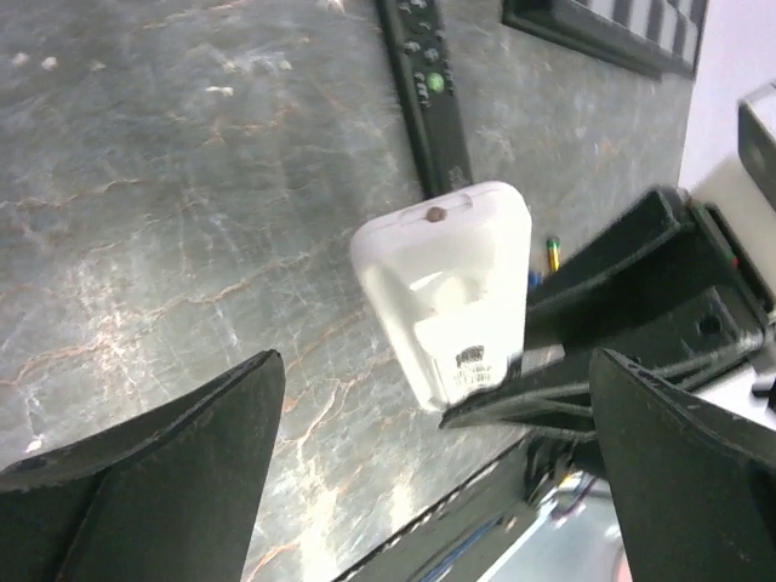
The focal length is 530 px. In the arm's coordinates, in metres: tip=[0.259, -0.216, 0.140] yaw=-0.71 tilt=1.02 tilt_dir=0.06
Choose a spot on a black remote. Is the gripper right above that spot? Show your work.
Black remote: pixel (432, 78)
Where the gripper would land: (217, 290)
Gap right in the picture: about 0.121 m
Gap up in the picture: about 0.097 m
Picture right, in the arm's axes = (cos(yaw), sin(yaw)) = (cos(-0.71), sin(-0.71)) = (0.758, -0.652)
Picture up, in the arm's axes = (-sin(yaw), cos(yaw)) = (0.652, 0.758)
Move = gap right * picture right + gap up * picture up = 0.121 * (0.758, -0.652) + 0.097 * (0.652, 0.758) = (0.155, -0.005) m
New position = tip + move = (0.259, -0.216) + (0.155, -0.005) = (0.414, -0.221) m
Length of the move = sqrt(0.155^2 + (-0.005)^2) = 0.155 m
Lined up (within 0.02 m)? 0.155 >= 0.02, so no
